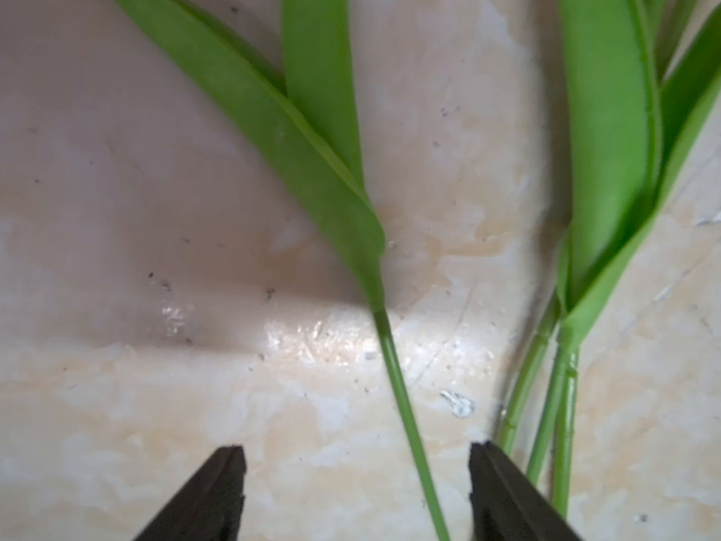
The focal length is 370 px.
In the gripper's forward direction, the gap from the tips to the stem near column 384, row 328 measures 41 mm.
To aim the arm at the stem near column 384, row 328, jog it 10 mm to the right and 10 mm up.
Relative to the jaws, the side-to-side position of the leaf near column 315, row 6 is 10 mm to the left.
The tool-frame vertical offset from the gripper line to the leaf near column 315, row 6 comes out to 99 mm up.
